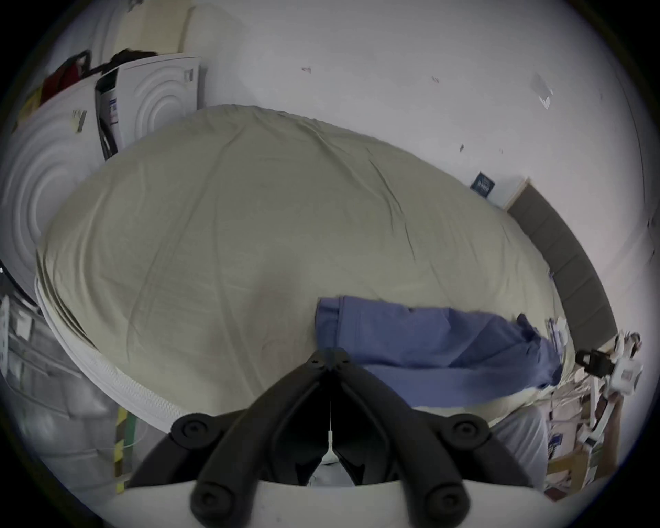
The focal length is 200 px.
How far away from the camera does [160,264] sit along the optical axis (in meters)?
0.20

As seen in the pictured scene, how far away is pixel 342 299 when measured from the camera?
0.800 ft

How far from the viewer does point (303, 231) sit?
29.7cm

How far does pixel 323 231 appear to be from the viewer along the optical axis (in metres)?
0.31

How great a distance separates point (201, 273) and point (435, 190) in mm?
735

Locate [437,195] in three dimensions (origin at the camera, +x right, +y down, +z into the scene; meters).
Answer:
(0.369, -0.239, 0.583)

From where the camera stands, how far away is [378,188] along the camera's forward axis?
1.479 feet

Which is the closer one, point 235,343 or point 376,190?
point 235,343

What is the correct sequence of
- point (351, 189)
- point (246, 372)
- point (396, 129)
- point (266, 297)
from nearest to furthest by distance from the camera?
point (246, 372)
point (266, 297)
point (351, 189)
point (396, 129)

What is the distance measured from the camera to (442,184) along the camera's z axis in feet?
2.36

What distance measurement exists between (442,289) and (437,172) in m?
0.85

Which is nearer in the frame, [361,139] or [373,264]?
[373,264]

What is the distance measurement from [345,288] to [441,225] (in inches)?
14.05

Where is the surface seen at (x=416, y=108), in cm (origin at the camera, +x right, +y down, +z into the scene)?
(45.5, -82.9, 75.1)

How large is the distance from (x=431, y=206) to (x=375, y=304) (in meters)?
0.40

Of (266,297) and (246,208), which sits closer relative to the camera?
(266,297)

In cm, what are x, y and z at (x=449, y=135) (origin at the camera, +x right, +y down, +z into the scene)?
(67.8, -73.2, 81.5)

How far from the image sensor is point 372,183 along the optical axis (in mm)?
459

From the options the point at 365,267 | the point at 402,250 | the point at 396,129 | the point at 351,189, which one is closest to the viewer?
the point at 365,267

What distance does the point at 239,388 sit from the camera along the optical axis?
0.524 feet

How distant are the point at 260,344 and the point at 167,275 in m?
0.15

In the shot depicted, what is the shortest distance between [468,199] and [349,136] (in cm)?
61.1

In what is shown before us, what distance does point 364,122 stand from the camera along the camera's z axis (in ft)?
2.85
